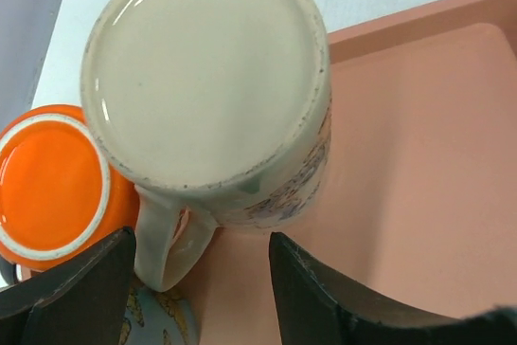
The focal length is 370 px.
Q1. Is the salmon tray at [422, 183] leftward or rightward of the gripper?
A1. right

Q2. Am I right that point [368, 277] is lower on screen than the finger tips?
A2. Yes.

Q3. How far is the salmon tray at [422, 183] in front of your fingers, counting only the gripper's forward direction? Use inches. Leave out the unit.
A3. 2.5

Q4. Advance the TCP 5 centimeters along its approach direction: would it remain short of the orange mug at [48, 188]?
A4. No.

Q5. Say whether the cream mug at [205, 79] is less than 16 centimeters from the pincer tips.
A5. Yes.

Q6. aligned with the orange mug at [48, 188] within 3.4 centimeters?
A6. No.

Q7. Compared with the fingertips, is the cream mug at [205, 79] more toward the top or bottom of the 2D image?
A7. Top.

